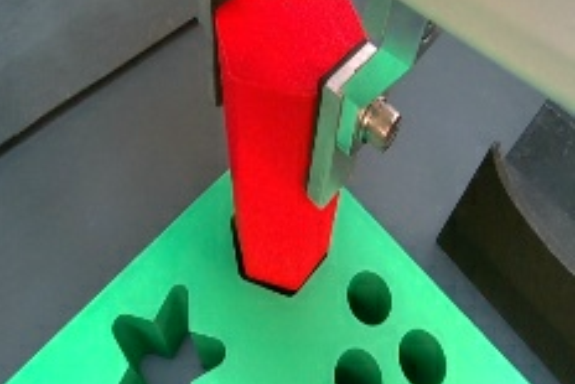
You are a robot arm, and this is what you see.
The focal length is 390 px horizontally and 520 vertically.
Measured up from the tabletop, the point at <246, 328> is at 0.049 m.
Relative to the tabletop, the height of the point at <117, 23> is 0.023 m.
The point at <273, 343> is 0.049 m above the tabletop.
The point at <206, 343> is 0.042 m above the tabletop.
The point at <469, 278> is 0.000 m above the tabletop.
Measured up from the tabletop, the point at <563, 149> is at 0.025 m.
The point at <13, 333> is 0.000 m above the tabletop.
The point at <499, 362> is 0.048 m above the tabletop.
